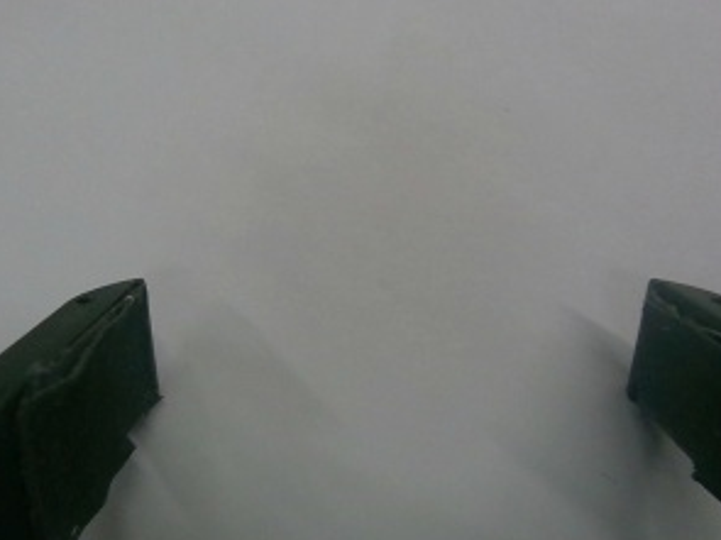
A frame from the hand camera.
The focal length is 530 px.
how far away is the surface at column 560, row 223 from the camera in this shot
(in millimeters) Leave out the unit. 124
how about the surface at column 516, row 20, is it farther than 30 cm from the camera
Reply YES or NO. NO
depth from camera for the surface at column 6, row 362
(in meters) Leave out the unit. 0.062
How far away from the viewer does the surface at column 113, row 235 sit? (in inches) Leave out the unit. 4.8
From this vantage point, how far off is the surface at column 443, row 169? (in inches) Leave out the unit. 5.1
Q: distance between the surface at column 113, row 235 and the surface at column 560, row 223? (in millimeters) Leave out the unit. 104
